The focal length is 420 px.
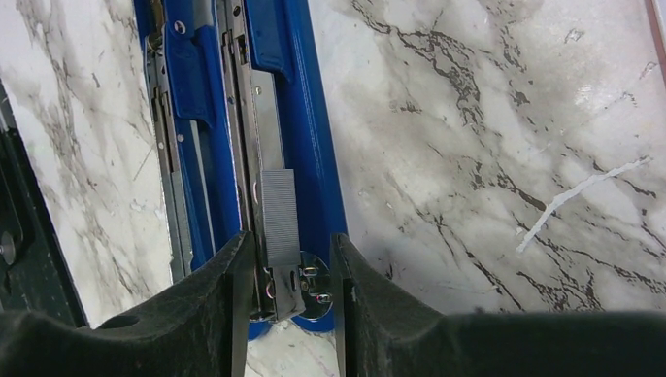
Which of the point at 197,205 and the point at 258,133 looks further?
the point at 197,205

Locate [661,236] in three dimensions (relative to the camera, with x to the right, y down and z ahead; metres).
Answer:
(0.088, 0.013, 0.117)

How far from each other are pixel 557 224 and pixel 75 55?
31.2 cm

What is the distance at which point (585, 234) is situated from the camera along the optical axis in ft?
0.414

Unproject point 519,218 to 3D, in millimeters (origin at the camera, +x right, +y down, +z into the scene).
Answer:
(59, 9, 135)

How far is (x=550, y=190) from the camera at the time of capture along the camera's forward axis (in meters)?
0.130

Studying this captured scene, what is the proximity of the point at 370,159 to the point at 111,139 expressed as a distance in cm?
19.0

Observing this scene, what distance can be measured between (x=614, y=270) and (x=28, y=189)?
0.408 m

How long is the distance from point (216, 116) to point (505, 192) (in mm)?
129

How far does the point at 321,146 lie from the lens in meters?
0.166

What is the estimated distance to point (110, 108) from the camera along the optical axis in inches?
10.40

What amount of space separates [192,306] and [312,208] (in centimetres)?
8.9

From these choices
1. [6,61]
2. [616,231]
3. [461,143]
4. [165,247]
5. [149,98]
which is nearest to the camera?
[616,231]

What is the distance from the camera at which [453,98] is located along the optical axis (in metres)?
0.144

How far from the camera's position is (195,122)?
7.42 inches

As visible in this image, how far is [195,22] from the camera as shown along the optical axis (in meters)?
0.199

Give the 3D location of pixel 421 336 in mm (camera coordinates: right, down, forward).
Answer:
(8, 13, 39)

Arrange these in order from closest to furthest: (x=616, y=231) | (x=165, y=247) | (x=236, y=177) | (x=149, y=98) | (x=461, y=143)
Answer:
1. (x=616, y=231)
2. (x=461, y=143)
3. (x=236, y=177)
4. (x=149, y=98)
5. (x=165, y=247)

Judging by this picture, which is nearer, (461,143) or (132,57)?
(461,143)

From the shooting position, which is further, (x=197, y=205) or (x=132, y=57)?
(x=132, y=57)

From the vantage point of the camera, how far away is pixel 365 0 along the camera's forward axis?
0.159 meters

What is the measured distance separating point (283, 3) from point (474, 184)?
0.335 feet

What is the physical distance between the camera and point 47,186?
32.6 centimetres
